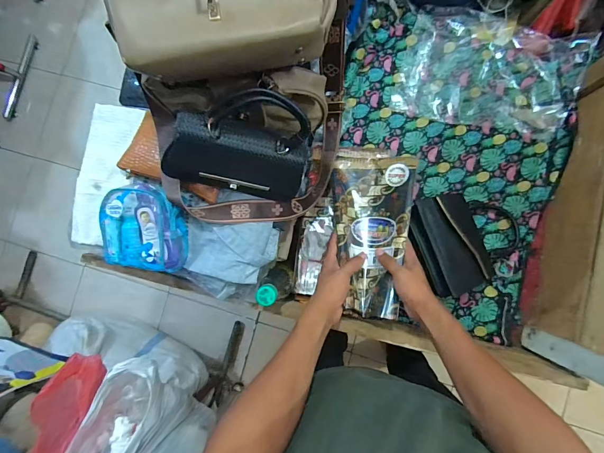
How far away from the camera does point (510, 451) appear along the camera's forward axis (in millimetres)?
343

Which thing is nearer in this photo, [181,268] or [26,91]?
[181,268]

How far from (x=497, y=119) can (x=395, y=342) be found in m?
0.542

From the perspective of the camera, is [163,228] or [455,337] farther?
[163,228]

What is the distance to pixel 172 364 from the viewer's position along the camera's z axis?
1.083m

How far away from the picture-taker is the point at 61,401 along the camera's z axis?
2.105 ft

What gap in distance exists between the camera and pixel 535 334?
0.655 meters

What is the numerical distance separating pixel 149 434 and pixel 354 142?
2.387ft

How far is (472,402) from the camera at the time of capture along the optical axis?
398 millimetres

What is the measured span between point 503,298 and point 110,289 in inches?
61.05

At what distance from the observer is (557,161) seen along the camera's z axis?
715 millimetres

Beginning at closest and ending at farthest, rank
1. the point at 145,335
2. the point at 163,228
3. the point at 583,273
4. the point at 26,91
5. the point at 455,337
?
the point at 455,337
the point at 163,228
the point at 583,273
the point at 145,335
the point at 26,91

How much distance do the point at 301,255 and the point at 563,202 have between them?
54.7 cm

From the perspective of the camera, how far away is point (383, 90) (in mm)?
771

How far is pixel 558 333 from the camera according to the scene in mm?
625

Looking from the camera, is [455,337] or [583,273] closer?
[455,337]

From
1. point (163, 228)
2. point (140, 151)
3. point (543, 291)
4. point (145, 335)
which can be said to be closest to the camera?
point (163, 228)

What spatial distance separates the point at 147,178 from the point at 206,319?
1.002 meters

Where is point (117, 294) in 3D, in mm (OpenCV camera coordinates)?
(-854, 315, 1547)

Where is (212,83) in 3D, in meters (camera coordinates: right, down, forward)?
(-0.118, -0.189, 0.442)

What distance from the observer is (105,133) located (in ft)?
1.941

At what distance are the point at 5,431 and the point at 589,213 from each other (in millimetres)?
1387

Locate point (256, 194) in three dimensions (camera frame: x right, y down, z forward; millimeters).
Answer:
(-67, -48, 496)
